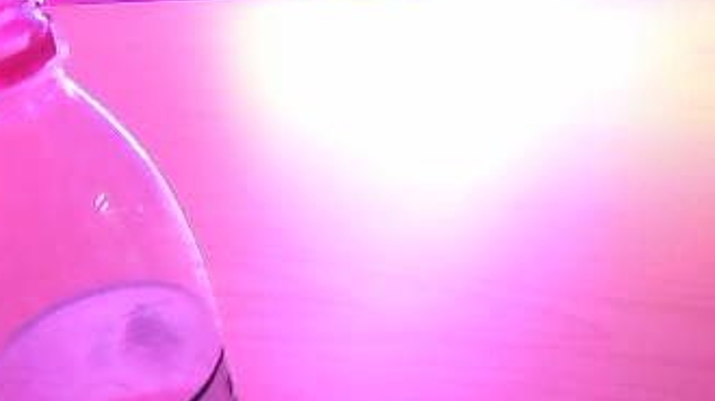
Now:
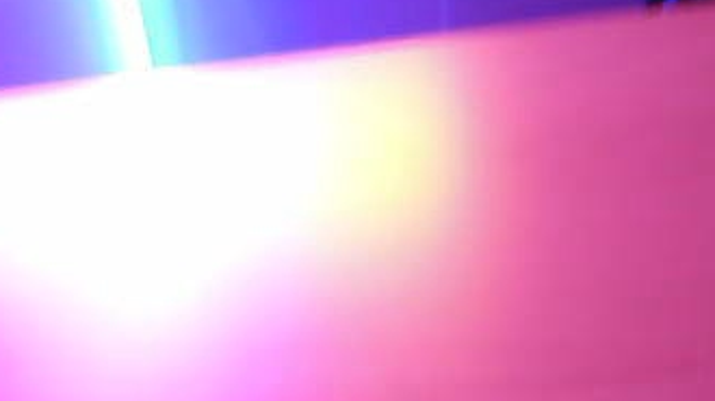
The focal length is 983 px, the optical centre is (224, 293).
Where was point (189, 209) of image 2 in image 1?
[592, 139]
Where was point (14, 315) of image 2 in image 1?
[411, 234]
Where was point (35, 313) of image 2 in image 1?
[433, 234]
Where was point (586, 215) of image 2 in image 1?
out of view
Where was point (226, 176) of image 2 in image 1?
[633, 106]
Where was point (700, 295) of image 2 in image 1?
out of view
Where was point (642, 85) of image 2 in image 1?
out of view
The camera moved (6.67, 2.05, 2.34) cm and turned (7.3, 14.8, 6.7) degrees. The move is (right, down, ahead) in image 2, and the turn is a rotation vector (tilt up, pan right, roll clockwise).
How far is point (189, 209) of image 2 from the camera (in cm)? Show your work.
Same point in image 1: (592, 139)
Lens distortion: small
Corrected for the turn = (592, 139) rotated by (-7.3, -14.8, -6.7) degrees = (308, 246)
Parallax in x = 308 - 189 = 119 px
Pixels from centre = 308 - 224 = 84 px
Depth = (focal length × move right - pixels from centre × move ahead) / parallax = (983 × 6.67 - 84 × 2.34) / 119 = (6556.61 - 196.56) / 119 = 6360.05 / 119 = 53.4 cm
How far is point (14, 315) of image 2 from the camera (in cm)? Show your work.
Same point in image 1: (411, 234)
Lens distortion: small
Corrected for the turn = (411, 234) rotated by (-7.3, -14.8, -6.7) degrees = (154, 353)
Parallax in x = 154 - 14 = 140 px
Pixels from centre = 154 - 224 = -70 px
Depth = (focal length × move right - pixels from centre × move ahead) / parallax = (983 × 6.67 - (-70) × 2.34) / 140 = (6556.61 - (-163.8)) / 140 = 6720.41 / 140 = 48.0 cm
